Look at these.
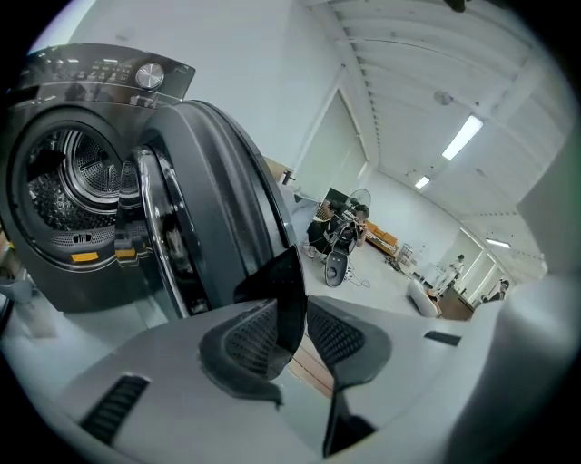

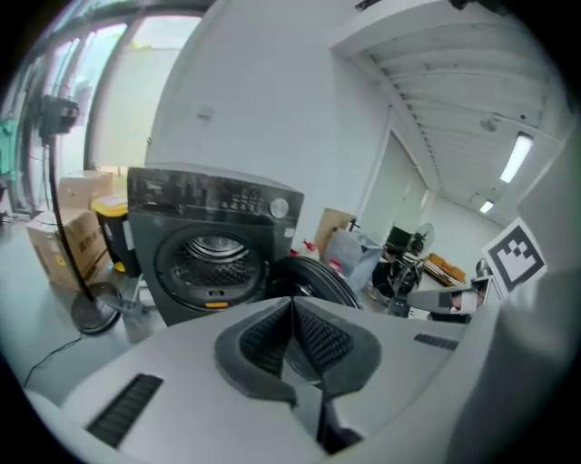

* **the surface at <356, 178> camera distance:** 5.1 ft
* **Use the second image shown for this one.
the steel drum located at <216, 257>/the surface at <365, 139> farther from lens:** the surface at <365, 139>
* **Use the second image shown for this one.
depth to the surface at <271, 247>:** 1.7 ft
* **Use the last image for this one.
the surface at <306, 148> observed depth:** 3.7 ft
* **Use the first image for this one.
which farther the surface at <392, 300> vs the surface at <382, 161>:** the surface at <382, 161>
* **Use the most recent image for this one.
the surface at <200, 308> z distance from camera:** 1.7 ft
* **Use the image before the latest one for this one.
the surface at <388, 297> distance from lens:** 6.3 ft
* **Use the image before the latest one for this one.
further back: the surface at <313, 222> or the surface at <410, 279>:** the surface at <410, 279>
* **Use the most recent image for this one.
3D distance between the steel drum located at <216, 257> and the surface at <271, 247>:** 0.8 ft
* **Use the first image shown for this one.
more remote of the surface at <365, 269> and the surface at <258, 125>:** the surface at <365, 269>
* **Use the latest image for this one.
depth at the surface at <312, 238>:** 5.5 ft
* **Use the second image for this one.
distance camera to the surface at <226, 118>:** 2.5 ft
